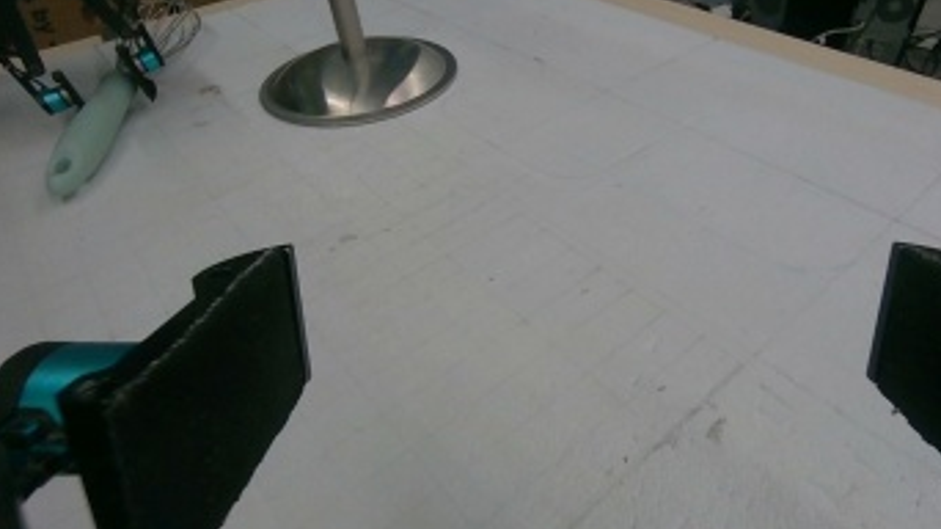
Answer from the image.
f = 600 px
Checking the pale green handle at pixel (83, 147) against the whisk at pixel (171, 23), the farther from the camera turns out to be the whisk.
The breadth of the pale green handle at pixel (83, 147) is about 1.1 inches.
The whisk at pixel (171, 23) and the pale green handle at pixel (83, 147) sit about 10.3 inches from each other.
